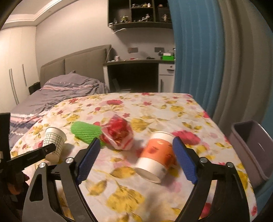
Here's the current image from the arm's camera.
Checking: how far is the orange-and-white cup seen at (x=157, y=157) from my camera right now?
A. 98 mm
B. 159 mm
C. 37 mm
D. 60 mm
B
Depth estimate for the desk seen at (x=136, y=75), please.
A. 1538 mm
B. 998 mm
A
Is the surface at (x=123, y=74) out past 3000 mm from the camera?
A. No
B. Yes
A
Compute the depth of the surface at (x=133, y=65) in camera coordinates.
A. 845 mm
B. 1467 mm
B
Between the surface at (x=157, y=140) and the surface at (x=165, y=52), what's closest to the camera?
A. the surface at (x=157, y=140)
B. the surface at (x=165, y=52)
A
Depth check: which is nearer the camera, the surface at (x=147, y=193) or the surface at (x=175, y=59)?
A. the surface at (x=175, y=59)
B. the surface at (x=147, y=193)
B
